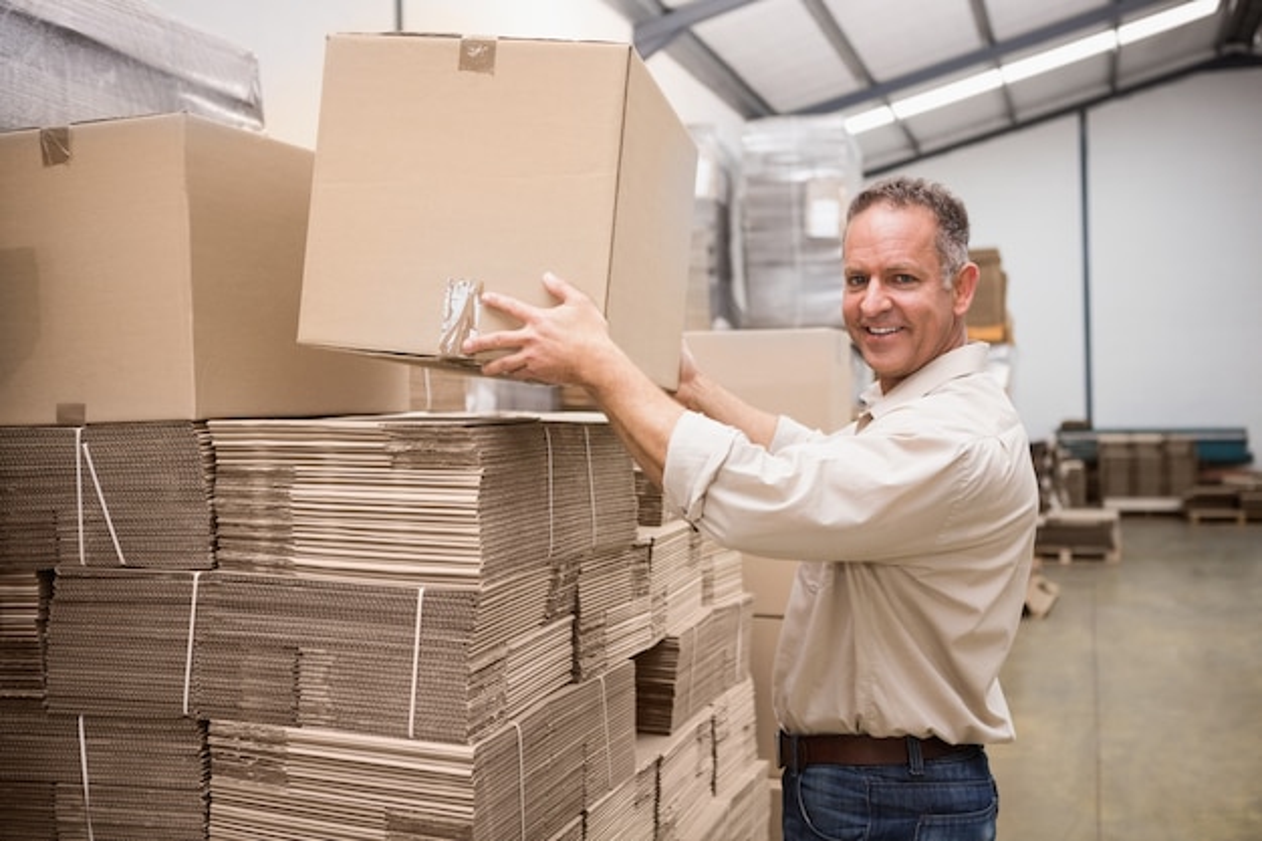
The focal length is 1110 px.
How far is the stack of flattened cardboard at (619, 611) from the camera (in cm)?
262.5
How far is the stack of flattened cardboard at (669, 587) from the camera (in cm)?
312.7
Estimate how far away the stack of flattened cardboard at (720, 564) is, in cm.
363.3
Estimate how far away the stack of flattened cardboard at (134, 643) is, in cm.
218.2
